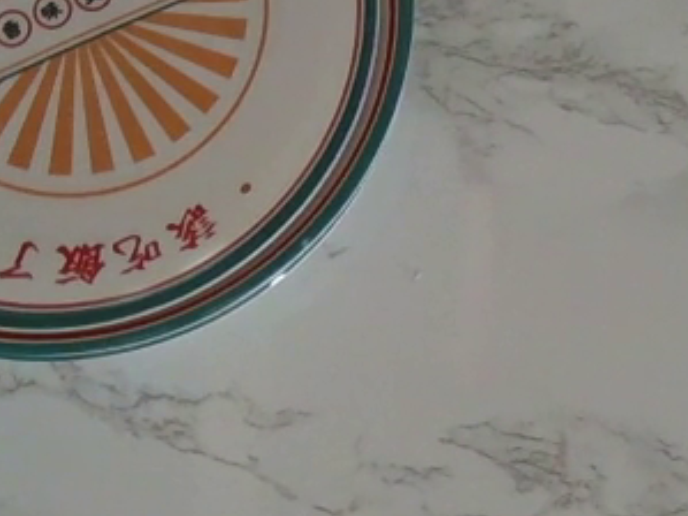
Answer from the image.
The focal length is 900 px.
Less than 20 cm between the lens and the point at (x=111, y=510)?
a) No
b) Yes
a) No
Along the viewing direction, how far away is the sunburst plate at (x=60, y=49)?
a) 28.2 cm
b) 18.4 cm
a) 28.2 cm
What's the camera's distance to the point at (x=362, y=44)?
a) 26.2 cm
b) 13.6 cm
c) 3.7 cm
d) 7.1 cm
a) 26.2 cm
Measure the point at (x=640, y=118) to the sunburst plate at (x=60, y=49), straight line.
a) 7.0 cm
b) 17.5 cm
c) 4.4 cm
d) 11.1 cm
b) 17.5 cm
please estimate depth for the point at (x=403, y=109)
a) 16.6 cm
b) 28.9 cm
b) 28.9 cm
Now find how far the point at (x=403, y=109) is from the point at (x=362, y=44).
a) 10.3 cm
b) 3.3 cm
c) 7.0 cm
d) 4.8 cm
b) 3.3 cm
